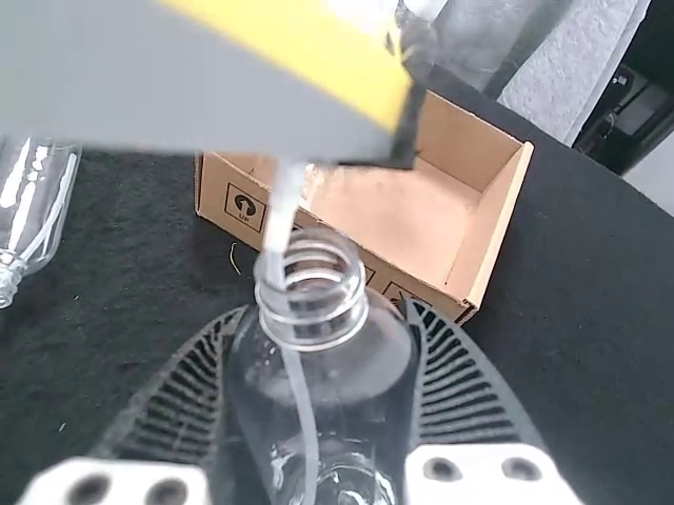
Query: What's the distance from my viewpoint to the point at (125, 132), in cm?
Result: about 7.4 cm
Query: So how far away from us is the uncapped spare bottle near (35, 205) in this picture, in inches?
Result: about 8.9 in
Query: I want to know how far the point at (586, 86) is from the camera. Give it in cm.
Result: about 55.5 cm
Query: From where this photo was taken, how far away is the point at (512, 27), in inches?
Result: about 21.8 in
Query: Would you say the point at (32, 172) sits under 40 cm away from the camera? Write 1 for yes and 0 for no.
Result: 1
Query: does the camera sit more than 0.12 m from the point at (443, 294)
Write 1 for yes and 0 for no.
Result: 1
